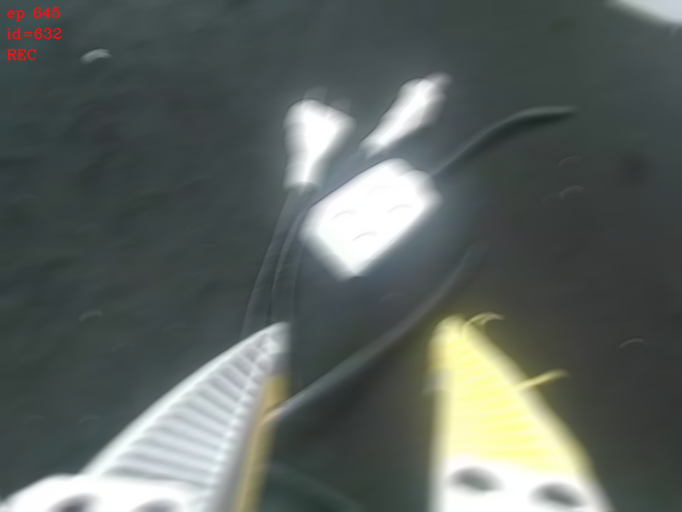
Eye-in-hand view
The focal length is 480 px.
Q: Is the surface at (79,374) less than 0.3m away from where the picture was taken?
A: yes
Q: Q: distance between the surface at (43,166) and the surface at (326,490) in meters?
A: 0.160m
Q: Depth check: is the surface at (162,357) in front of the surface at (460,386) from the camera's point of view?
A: no
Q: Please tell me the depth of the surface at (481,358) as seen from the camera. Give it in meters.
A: 0.109m
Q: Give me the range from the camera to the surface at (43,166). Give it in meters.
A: 0.189m
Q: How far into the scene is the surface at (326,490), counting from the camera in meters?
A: 0.162m
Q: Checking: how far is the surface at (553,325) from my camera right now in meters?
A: 0.210m
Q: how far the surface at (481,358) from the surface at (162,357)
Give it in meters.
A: 0.110m
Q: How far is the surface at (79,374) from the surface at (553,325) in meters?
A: 0.186m
